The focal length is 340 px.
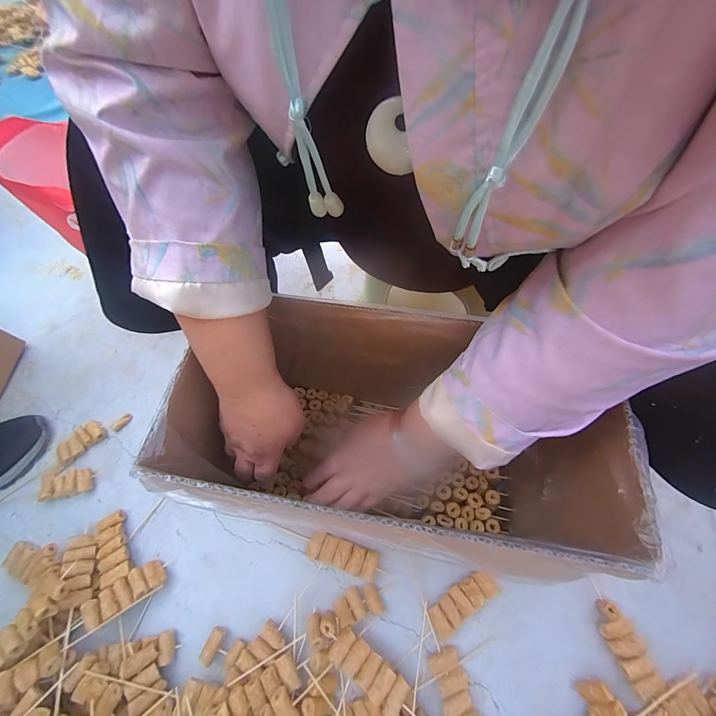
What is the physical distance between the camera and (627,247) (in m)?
0.166

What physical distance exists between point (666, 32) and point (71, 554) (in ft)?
2.528

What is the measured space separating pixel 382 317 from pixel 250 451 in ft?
0.600

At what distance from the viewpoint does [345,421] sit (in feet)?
1.739

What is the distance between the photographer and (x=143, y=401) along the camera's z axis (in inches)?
26.16

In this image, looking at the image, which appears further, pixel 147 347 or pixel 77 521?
pixel 147 347

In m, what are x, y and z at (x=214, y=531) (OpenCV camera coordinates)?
(-0.225, 0.272, 0.549)

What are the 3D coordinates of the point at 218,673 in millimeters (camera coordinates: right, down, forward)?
(-186, 422, 473)

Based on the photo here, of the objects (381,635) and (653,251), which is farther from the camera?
(381,635)

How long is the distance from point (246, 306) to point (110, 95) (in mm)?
139

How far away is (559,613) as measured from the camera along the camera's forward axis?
473mm

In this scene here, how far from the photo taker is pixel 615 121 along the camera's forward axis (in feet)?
0.403

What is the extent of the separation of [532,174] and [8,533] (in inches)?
33.18

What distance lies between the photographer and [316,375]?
0.506m

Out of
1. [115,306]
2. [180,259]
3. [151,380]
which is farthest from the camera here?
[151,380]

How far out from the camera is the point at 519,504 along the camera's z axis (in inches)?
17.69

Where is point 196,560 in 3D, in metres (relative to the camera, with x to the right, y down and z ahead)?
(-0.246, 0.309, 0.537)

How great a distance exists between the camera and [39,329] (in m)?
0.758

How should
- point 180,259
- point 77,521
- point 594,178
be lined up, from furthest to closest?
point 77,521
point 180,259
point 594,178

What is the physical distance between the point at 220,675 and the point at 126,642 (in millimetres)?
135

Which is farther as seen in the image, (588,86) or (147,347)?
(147,347)

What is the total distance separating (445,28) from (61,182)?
2.392ft

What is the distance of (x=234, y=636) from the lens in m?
0.483
